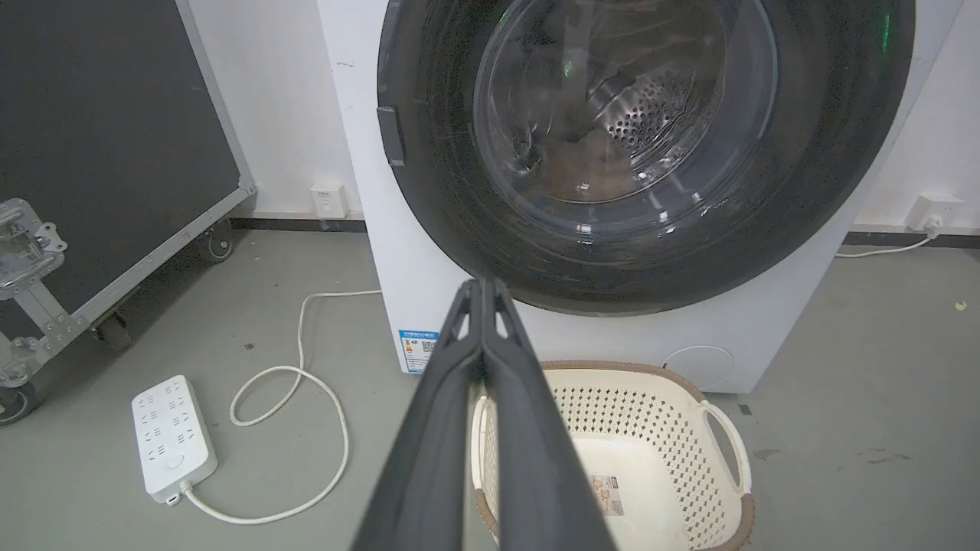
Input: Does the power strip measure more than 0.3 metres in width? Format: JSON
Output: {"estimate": false}
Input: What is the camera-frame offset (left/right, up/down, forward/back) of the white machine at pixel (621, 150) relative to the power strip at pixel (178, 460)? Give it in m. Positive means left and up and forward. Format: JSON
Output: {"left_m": -0.658, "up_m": 0.452, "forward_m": -0.122}
